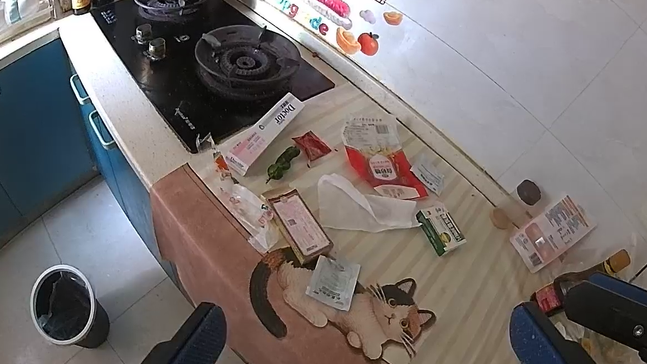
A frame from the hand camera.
Input: Turning the picture a quarter turn clockwise, is the gas hob located at <220, 71> then above or below the paper leaflet located at <552, 231>?
Output: above
Input: If the crumpled white tissue located at <359, 207> and the paper leaflet located at <552, 231> were accidentally swapped, on which side of the crumpled white tissue located at <359, 207> would the paper leaflet located at <552, 231> then be, left or right?
Output: left
Input: If y grows downward from the top of the photo, does the white foil packet located at <333, 283> have a bigger y than the crumpled white tissue located at <359, 207>?
Output: yes
Input: Which way do you tap the white foil packet located at <333, 283>, left or right in this view, to close the gap between it and the gas hob located at <220, 71>?
Output: left
Input: If the photo were mistakenly rotated 180 degrees and then flipped top-to-bottom, which side of centre would the green medicine box located at <441, 227> be on, left or right?
Output: left
Input: If this picture were projected onto a screen, which side would the green medicine box located at <441, 227> be on for the audience in front: left or right?
Output: right
